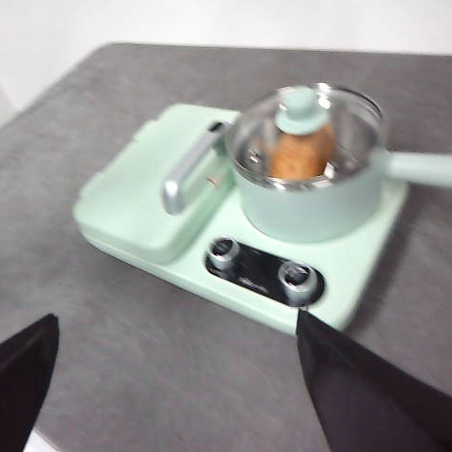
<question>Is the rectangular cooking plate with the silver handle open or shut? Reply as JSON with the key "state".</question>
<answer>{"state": "shut"}</answer>
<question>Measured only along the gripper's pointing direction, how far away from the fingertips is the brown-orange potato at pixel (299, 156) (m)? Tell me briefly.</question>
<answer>0.323 m along the approach axis.</answer>
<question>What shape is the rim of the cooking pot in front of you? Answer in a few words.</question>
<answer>Round, like a circle</answer>
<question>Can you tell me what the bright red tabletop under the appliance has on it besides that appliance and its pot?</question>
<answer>The tabletop is dark grey, not bright red, and nothing else is visible resting on it.</answer>
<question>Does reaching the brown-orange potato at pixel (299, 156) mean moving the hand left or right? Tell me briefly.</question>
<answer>Going by the photo, right.</answer>
